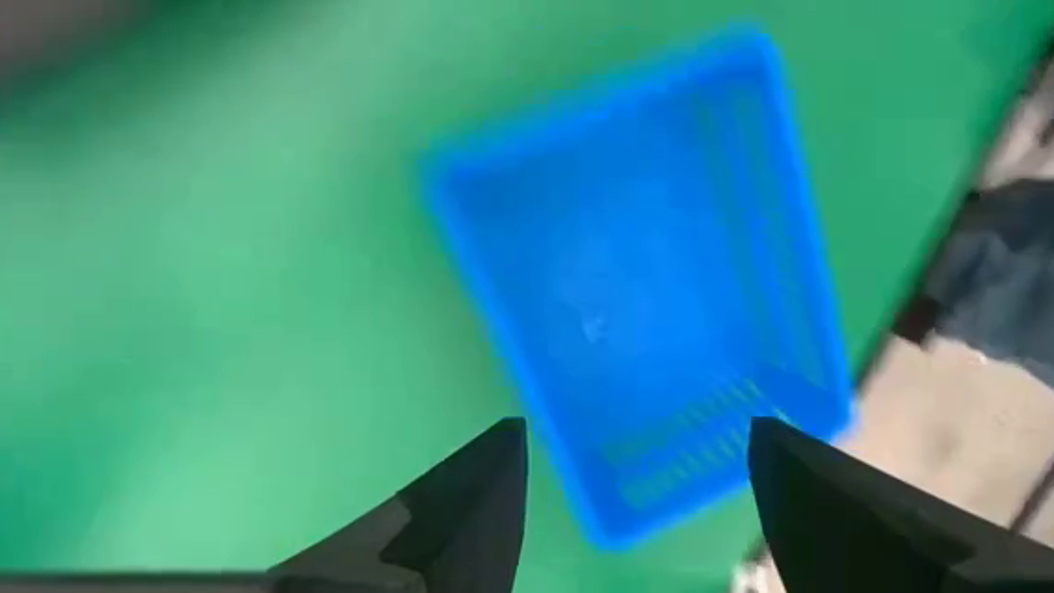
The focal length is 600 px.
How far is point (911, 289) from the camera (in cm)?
30.4
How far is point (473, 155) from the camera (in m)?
0.17
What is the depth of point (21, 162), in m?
0.19
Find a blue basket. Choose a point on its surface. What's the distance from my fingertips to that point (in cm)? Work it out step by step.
Where the fingertips would meet: at (639, 445), depth ≈ 11.0 cm
Blue basket: at (625, 207), depth ≈ 24.8 cm
Ahead = object depth − fingertip depth = 24.8 − 11.0 = 13.8 cm
Right of the fingertips ≈ 0.7 cm
Down from the fingertips ≈ -7.4 cm
Straight-line distance = √(ahead² + right² + down²) = √(13.8² + 0.7² + (-7.4)²) = 15.7 cm
